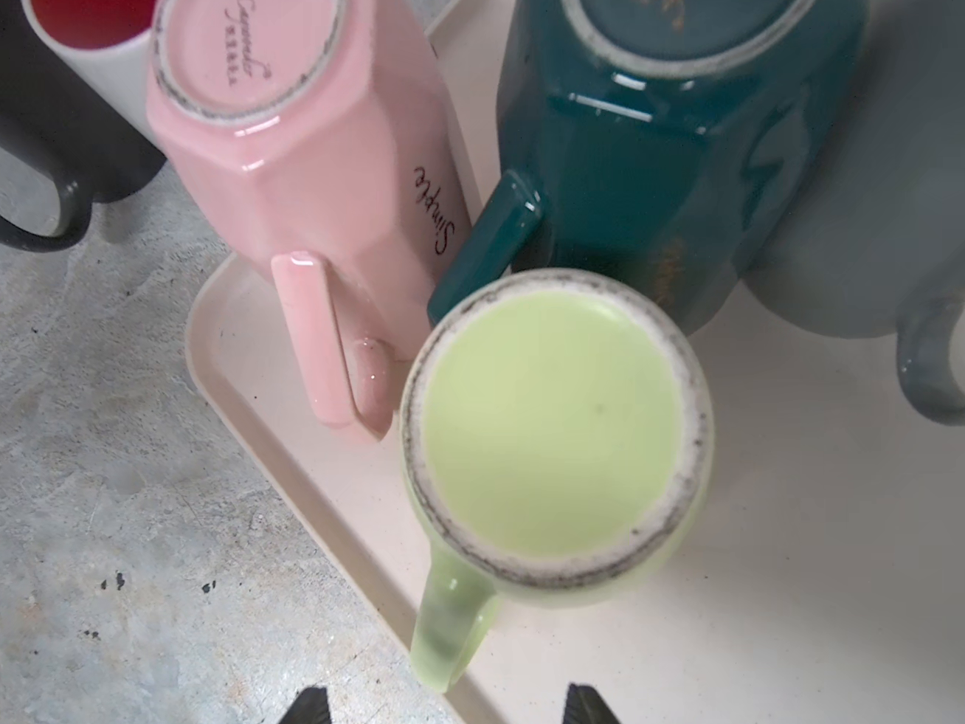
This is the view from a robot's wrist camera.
1. How wide is the lime green mug at <555, 405> where the fingers would close on it?
Roughly 5.5 centimetres.
2. Between the tray at <895, 654> and the teal mug at <673, 76>, which is further from where the shot was taken?
The tray.
